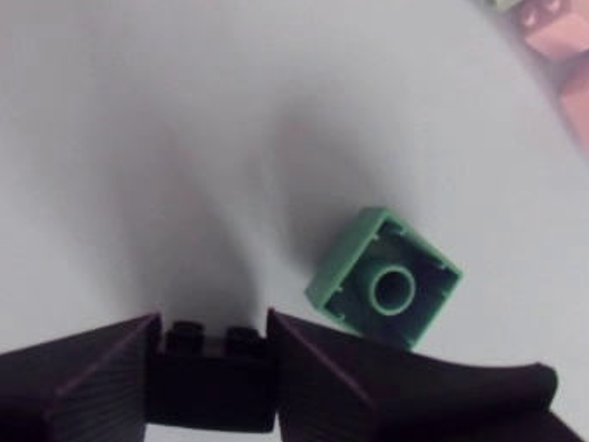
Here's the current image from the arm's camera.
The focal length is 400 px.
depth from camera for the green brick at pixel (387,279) 10.9 cm
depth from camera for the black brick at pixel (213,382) 9.1 cm
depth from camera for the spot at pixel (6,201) 10.5 cm
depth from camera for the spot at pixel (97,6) 10.6 cm
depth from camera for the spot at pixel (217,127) 11.4 cm
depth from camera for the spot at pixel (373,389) 5.3 cm
